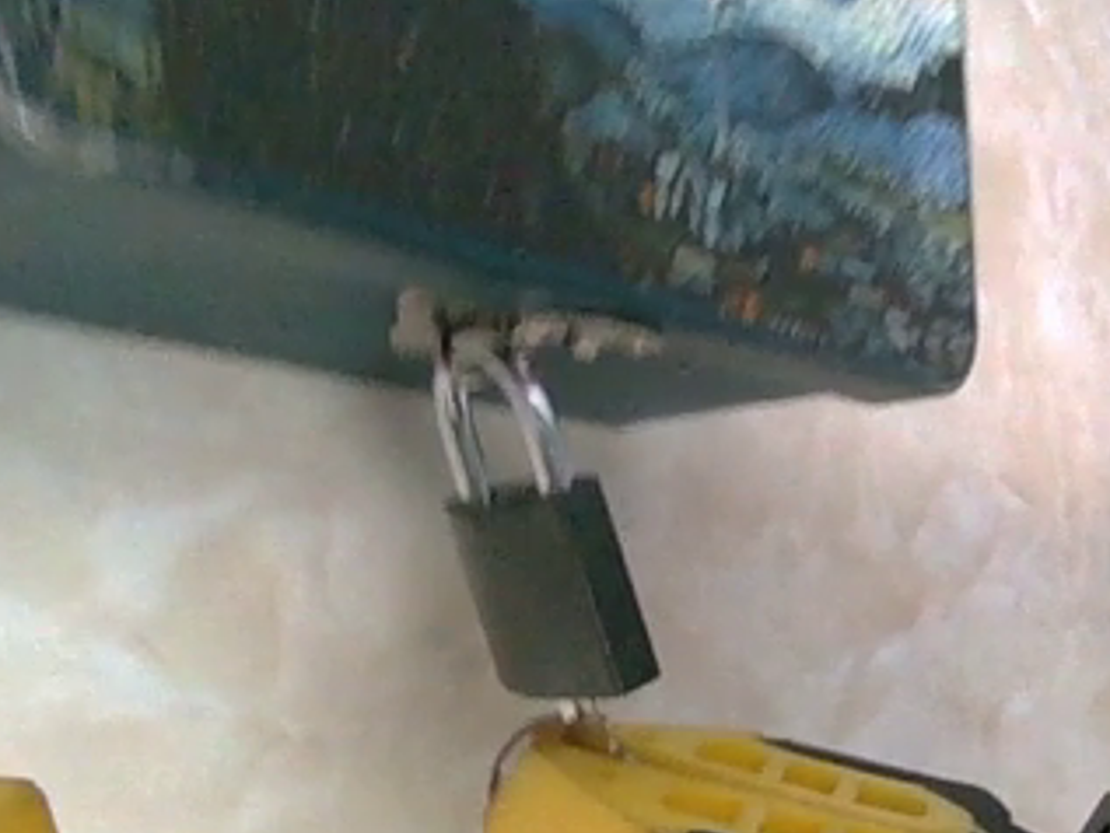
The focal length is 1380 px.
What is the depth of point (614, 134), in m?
0.17
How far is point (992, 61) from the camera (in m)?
0.44
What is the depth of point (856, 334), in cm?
20.8
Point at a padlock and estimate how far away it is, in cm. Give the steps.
Position in the image: (540, 554)
Edges: (476, 352), (587, 699)
Size in the image = √((587 − 476)² + (699 − 352)²) = 364 px
True size ≈ 4.8 cm
Distance = focal length × true size ÷ size in the image = 1380 × 4.8 ÷ 364 = 18.2 cm
